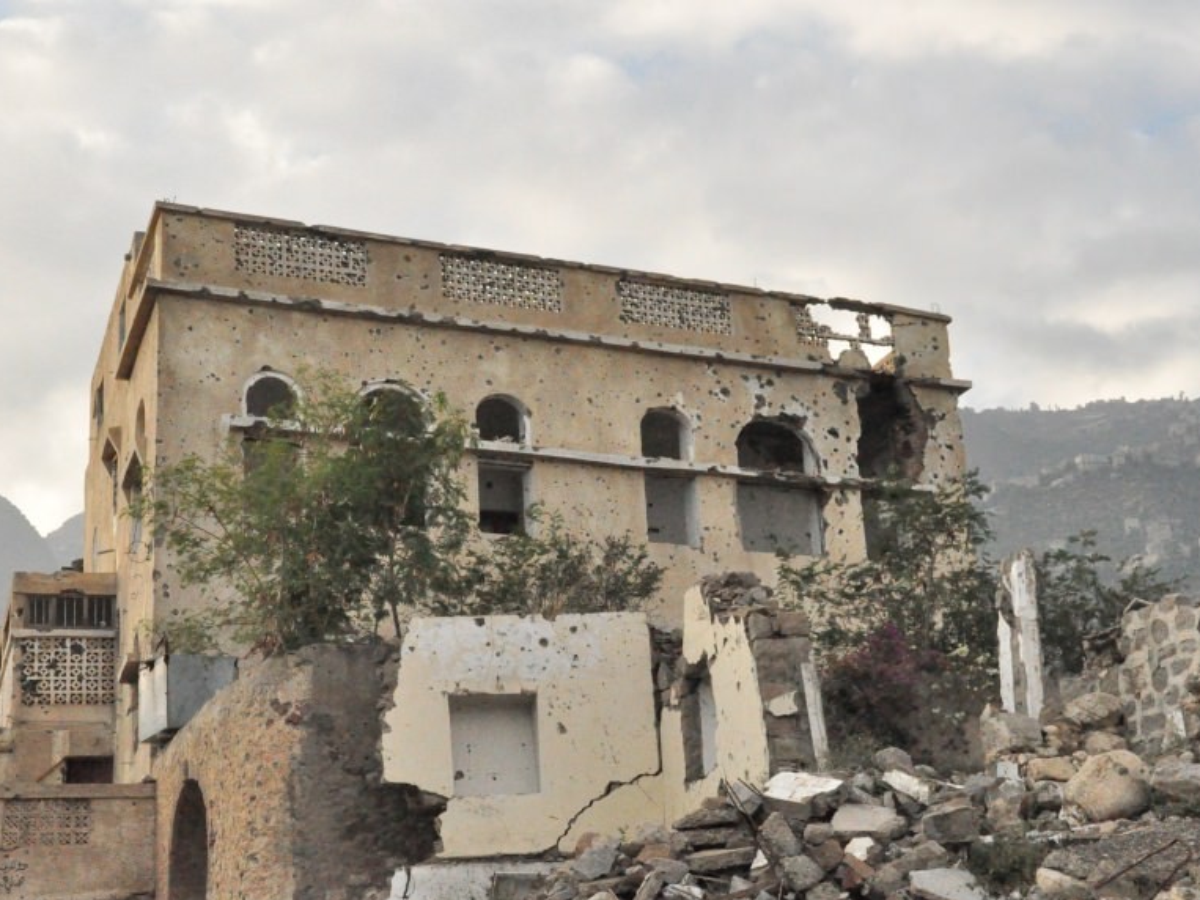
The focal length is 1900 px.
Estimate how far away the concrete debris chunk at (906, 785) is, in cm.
1402.3
